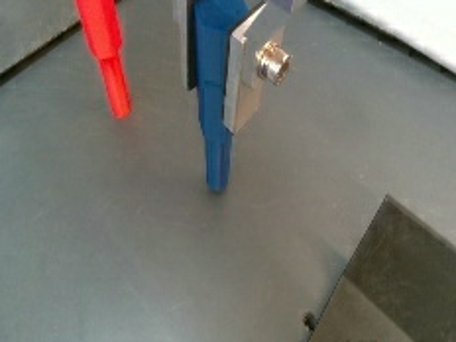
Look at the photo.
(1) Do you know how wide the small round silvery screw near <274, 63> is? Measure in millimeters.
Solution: 13 millimeters
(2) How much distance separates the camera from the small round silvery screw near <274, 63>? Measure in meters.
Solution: 0.113 meters
